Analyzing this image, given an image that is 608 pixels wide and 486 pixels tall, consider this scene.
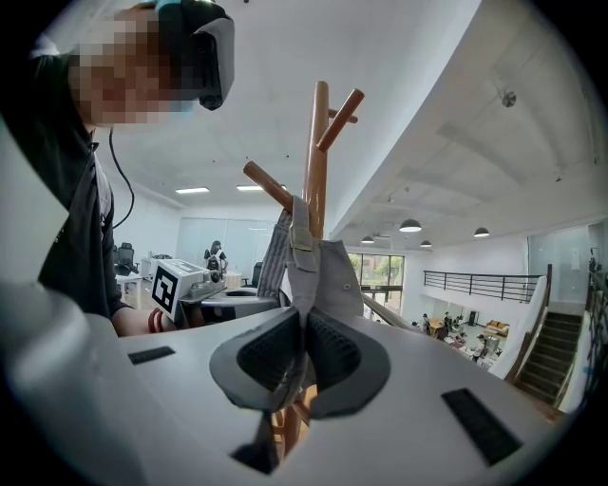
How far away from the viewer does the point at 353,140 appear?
7.477 feet

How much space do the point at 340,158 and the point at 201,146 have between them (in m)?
3.083

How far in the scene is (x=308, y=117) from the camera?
1.961 metres

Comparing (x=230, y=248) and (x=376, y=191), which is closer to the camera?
(x=376, y=191)

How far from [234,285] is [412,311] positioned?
323.84 inches

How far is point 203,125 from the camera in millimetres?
1932

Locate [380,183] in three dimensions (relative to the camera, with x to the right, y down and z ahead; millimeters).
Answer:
(848, -621, 1441)

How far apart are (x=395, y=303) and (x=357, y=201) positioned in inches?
265.25

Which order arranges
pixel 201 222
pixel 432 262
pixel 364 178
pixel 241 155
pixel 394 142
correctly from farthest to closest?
pixel 432 262 → pixel 201 222 → pixel 241 155 → pixel 364 178 → pixel 394 142

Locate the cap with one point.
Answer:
(327, 270)

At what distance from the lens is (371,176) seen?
1341 mm

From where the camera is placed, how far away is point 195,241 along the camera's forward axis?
3.858m

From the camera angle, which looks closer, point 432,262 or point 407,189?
point 407,189

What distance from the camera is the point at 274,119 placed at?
2.002 m

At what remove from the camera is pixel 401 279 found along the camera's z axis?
20.174 ft

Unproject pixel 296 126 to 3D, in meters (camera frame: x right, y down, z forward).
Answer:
(-0.136, -2.003, 2.175)

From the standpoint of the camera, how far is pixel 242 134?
90.72 inches

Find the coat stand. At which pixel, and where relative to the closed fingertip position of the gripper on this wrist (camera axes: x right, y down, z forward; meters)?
(316,142), offset (0.024, -0.186, 0.070)

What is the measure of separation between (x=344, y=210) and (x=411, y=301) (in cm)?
700.0
